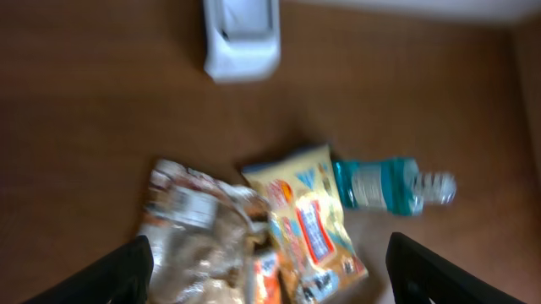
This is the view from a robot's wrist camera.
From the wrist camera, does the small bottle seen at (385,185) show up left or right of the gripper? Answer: right
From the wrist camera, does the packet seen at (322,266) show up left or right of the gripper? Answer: right
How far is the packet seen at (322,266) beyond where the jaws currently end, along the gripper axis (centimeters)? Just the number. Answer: 20.7
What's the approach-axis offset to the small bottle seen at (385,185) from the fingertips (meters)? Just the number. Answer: 0.241
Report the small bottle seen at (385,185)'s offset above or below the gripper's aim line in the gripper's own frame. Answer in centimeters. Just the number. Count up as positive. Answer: -12.9
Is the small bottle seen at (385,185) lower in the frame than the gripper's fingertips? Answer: no
